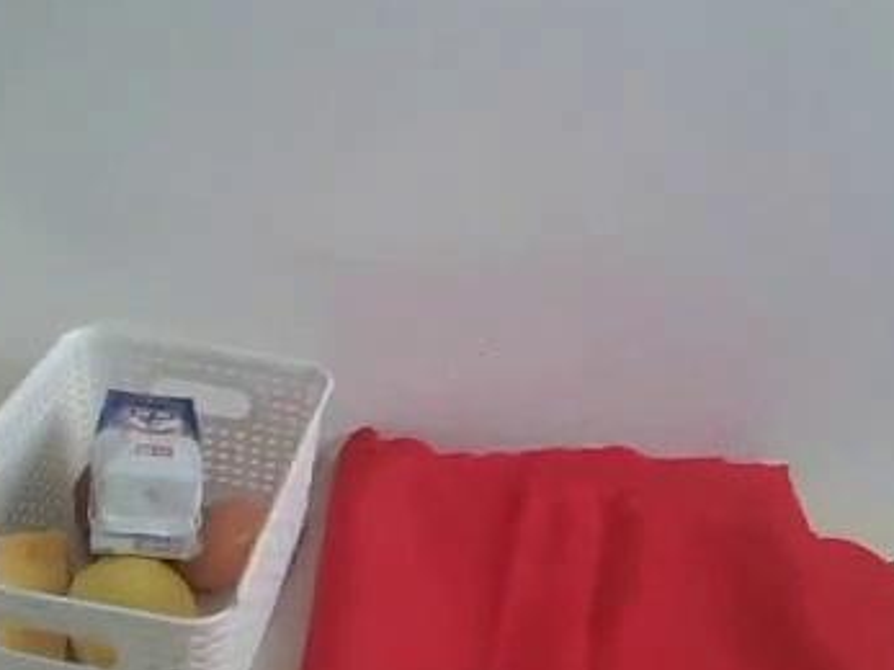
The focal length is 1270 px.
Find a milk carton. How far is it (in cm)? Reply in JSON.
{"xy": [142, 470], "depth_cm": 56.8}
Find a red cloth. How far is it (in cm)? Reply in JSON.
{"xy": [676, 637], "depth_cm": 62.4}
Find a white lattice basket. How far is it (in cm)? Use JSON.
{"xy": [106, 612], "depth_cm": 49.8}
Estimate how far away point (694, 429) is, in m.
0.74
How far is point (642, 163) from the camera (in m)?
0.65
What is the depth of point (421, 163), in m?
0.65
